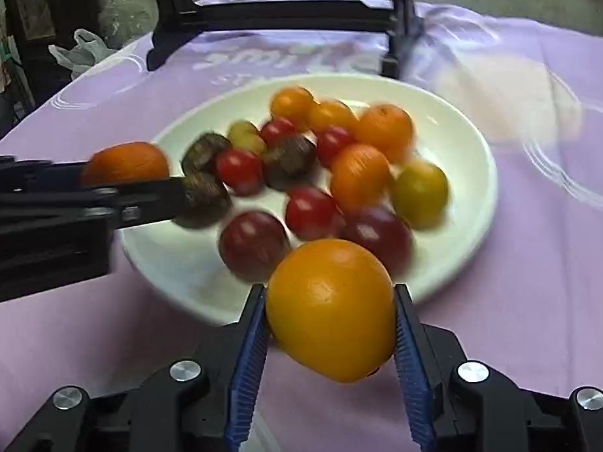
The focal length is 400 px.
The real width of the smooth orange-yellow fruit at pixel x=329, y=295 is roughly 35 mm.
Comparing the smooth orange-yellow fruit at pixel x=329, y=295 and the plate, the more distant object is the plate.
